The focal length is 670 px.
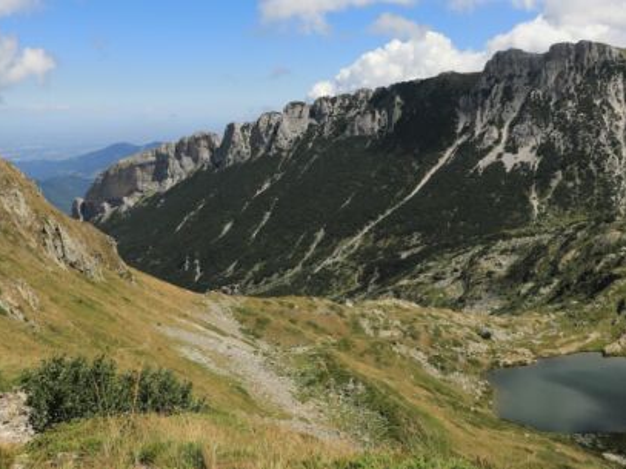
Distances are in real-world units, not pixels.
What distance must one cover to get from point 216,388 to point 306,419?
7700mm

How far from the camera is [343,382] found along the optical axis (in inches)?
2631

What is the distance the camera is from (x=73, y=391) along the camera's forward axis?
80.7 ft

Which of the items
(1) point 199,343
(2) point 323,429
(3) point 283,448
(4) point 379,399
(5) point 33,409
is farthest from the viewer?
(1) point 199,343

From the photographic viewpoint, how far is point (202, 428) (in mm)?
16019

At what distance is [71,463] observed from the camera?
39.6 feet

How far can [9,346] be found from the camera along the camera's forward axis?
36.0 meters

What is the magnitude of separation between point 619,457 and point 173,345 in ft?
173

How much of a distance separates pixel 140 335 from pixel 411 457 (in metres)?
54.6

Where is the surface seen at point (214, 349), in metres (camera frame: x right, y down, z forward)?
(-10.77, 12.73, 74.31)

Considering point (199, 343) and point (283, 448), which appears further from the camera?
point (199, 343)

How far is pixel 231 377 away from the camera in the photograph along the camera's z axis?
61.8m

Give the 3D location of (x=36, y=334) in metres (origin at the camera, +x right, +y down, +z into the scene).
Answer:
(-17.86, 6.48, 44.45)

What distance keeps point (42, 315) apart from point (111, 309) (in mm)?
18447

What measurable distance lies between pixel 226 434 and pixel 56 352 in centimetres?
2563

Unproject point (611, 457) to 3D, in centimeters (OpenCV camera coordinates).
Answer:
(3475, 2599, 7525)

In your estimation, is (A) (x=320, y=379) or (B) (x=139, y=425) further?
(A) (x=320, y=379)

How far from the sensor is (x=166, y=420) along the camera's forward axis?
16285 millimetres

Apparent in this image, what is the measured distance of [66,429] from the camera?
1816 cm

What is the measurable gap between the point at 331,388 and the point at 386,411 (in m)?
7.50

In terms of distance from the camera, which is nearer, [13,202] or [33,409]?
[33,409]

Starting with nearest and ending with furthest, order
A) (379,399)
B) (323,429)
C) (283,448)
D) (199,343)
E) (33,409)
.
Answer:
(283,448) → (33,409) → (323,429) → (379,399) → (199,343)

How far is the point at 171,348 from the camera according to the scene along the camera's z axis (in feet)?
215
